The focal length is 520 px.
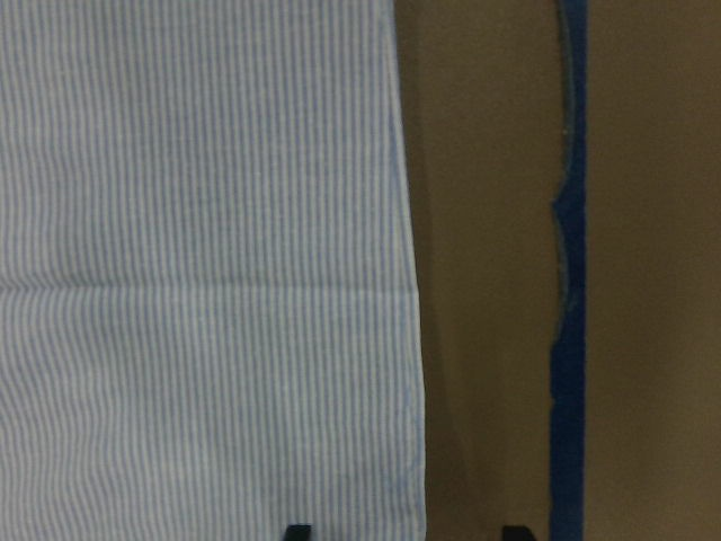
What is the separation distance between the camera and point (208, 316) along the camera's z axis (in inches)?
5.94

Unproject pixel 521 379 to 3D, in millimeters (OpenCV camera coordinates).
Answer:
(46, 32, 151)

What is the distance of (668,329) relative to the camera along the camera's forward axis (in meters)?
0.147

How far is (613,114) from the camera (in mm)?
139

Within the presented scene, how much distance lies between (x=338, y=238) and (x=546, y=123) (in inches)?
2.54

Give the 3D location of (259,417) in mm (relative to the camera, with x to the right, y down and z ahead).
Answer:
(-30, 44, 155)

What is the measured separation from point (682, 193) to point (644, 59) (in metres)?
0.037

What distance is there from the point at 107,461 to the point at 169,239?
71 mm

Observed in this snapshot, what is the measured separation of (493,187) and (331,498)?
0.103m

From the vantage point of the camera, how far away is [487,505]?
0.516ft

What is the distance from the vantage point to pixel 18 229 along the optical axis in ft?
0.493

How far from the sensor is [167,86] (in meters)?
0.143

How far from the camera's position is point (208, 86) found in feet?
0.465

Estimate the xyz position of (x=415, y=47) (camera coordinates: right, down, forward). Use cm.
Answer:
(1.4, -5.9, 13.9)

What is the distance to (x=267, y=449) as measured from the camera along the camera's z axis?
15.6 centimetres

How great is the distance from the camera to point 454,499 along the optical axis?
6.20 inches

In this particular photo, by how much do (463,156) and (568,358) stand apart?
6.5cm

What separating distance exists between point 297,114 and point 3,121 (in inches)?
3.31
